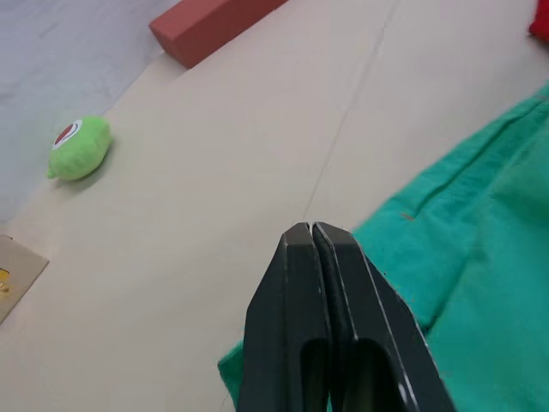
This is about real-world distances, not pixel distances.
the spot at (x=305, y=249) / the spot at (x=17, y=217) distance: 559 millimetres
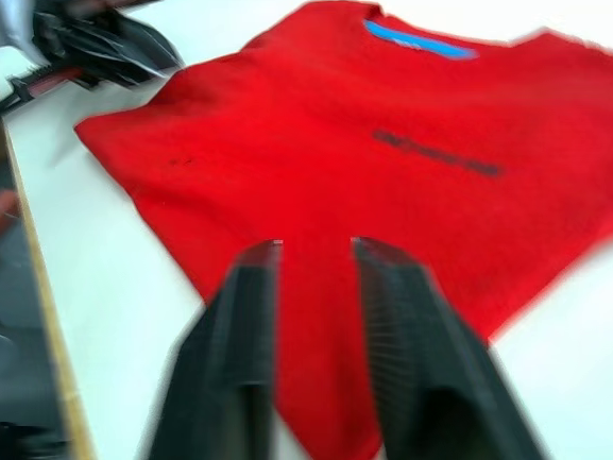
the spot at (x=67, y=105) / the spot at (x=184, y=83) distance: 127 millimetres
